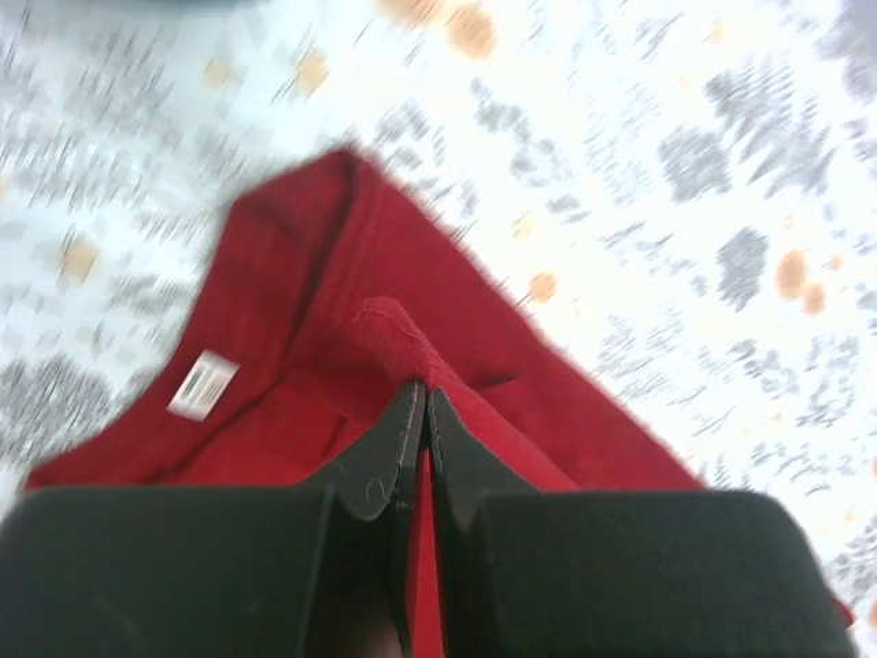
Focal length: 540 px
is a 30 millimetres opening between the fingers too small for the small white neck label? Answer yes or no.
no

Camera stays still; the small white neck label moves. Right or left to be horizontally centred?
right

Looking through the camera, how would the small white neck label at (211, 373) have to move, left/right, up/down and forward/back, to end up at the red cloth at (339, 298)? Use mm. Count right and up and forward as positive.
+57, +35, +10

